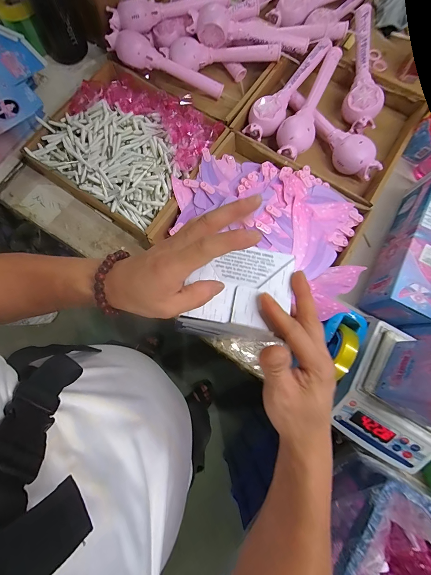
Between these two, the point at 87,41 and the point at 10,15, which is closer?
the point at 10,15

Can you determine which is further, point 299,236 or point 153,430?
point 299,236

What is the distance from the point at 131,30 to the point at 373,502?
108.0cm

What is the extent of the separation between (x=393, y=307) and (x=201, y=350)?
87.0cm

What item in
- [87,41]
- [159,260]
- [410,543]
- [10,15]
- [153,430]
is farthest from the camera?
[87,41]

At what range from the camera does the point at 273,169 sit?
0.617 meters

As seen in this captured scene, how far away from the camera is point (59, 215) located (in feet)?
1.983

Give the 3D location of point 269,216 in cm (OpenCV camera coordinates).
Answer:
(11.2, -15.6, 57.6)

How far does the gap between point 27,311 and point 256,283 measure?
243mm

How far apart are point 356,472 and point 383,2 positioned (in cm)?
125.5

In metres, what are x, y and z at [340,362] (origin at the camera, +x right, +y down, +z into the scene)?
(0.205, 0.120, 0.482)

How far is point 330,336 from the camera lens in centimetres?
51.7

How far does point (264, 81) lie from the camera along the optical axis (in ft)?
2.237

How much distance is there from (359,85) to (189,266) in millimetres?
774

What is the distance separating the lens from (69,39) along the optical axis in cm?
65.8

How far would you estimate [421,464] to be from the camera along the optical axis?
21.26 inches

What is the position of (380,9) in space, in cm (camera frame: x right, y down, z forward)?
(50.4, -85.8, 80.9)

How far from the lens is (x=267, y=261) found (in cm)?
27.4

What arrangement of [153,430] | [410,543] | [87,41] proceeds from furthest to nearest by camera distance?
1. [87,41]
2. [410,543]
3. [153,430]

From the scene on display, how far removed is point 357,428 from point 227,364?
2.391ft

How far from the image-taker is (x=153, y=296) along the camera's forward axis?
216 millimetres

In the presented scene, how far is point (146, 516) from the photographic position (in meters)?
0.240

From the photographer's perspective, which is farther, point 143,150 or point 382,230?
point 382,230
